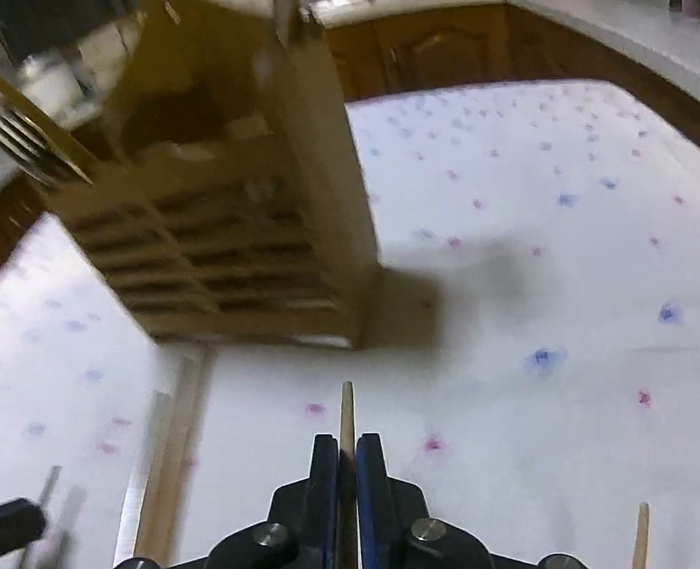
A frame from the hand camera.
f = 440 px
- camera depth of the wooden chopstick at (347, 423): 5.2 inches.
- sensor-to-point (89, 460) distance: 7.5 inches.
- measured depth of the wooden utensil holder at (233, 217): 6.7 inches.
